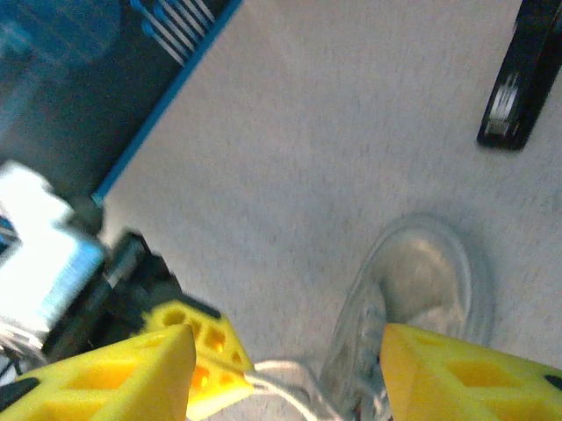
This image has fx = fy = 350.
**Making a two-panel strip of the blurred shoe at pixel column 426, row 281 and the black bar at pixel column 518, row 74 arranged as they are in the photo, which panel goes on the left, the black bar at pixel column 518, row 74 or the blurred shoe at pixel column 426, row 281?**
the blurred shoe

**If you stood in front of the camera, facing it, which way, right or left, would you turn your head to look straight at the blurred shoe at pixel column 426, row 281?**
left

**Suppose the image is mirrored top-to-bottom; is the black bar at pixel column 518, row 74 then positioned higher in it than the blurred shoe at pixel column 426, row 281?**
no

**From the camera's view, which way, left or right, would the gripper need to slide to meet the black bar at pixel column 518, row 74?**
right

